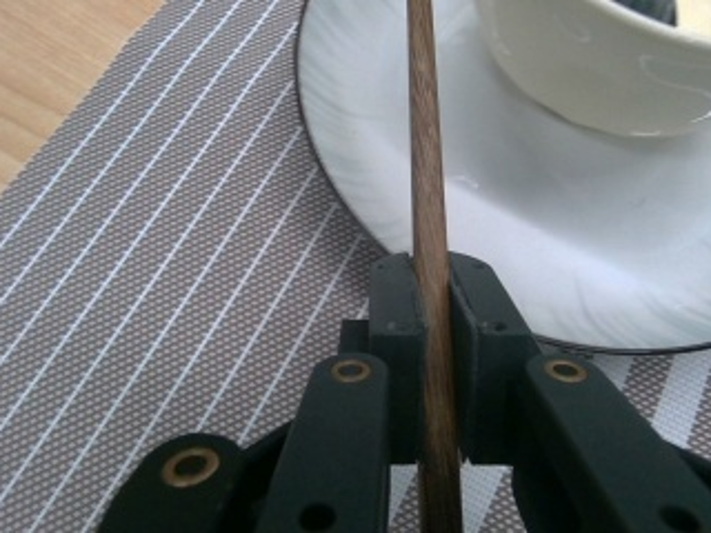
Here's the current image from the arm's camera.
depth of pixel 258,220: 16.4 centimetres
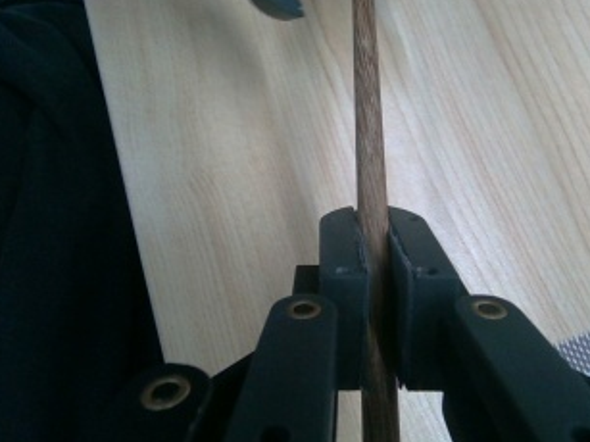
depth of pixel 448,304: 7.3 centimetres
